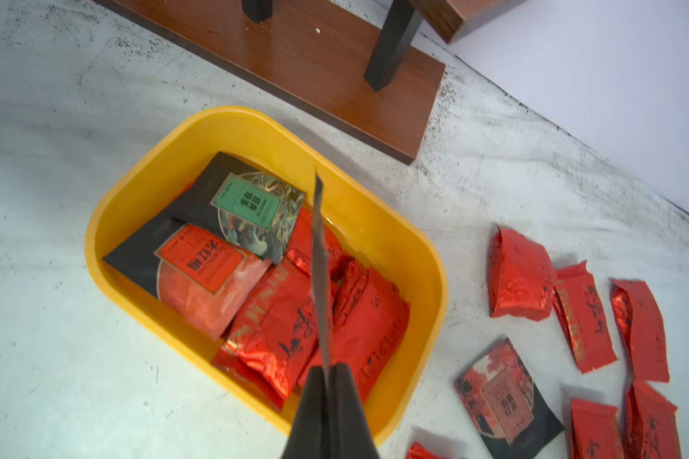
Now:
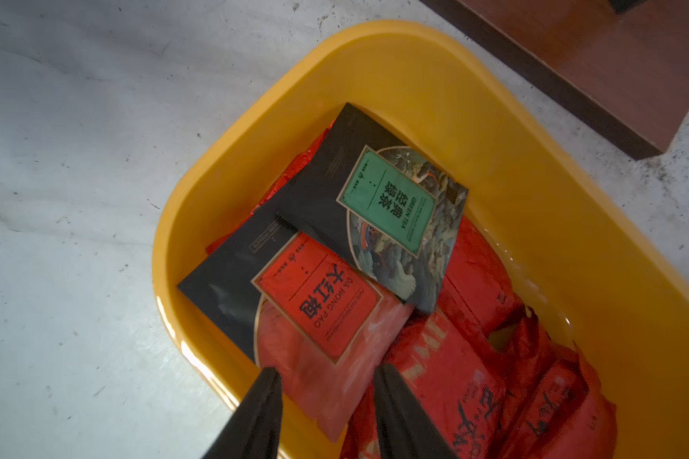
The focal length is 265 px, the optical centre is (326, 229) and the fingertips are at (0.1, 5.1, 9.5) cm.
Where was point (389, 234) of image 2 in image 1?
[247, 220]
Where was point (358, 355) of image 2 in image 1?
[230, 290]
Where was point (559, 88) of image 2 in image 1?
[354, 131]
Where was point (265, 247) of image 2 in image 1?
[163, 233]
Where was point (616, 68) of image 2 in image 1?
[381, 118]
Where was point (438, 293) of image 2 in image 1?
[284, 250]
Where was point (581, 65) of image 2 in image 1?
[361, 119]
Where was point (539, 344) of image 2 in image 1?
[354, 274]
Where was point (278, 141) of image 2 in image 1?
[169, 175]
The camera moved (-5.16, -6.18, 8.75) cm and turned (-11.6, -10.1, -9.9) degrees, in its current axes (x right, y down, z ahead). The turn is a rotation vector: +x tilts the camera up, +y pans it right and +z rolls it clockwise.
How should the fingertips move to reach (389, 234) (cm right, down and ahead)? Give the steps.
In image 1: (247, 220)
Lens distortion: small
Corrected for the turn = (247, 220) rotated by (11.6, 10.1, 9.9) degrees = (301, 157)
Parallax in x = 301 - 389 = -88 px
Pixels from centre = 301 - 326 = -25 px
Depth = (focal length × move right - pixels from centre × move ahead) / parallax = (265 × (-5.16) - (-25) × 8.75) / (-88) = (-1367.4 - (-218.75)) / (-88) = -1148.65 / (-88) = 13.1 cm
Right of the camera = (x - centre x) × depth / focal length = (389 - 326) × 13.1 / 265 = 3.1 cm
Down from the camera = (y - centre y) × depth / focal length = (234 - 229) × 13.1 / 265 = 0.2 cm
Offset = (right, down, depth) - fingertips = (3.1, 0.2, 13.1) - (0.1, 5.1, 9.5) = (3.0, -4.9, 3.6) cm
If I closed now, would that point be between the fingertips? no
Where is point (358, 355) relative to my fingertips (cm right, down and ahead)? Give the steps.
In image 1: (230, 290)
Lens distortion: small
Corrected for the turn = (230, 290) rotated by (11.6, 10.1, 9.9) degrees = (278, 222)
Parallax in y = 222 - 355 = -133 px
Pixels from centre = 222 - 229 = -7 px
Depth = (focal length × move down - pixels from centre × move ahead) / parallax = (265 × (-6.18) - (-7) × 8.75) / (-133) = (-1637.7 - (-61.25)) / (-133) = -1576.45 / (-133) = 11.9 cm
Right of the camera ≈ 1.4 cm
Down from the camera ≈ 5.3 cm
Offset = (right, down, depth) - fingertips = (1.4, 5.3, 11.9) - (0.1, 5.1, 9.5) = (1.3, 0.2, 2.4) cm
If I closed now, would that point be between the fingertips? no
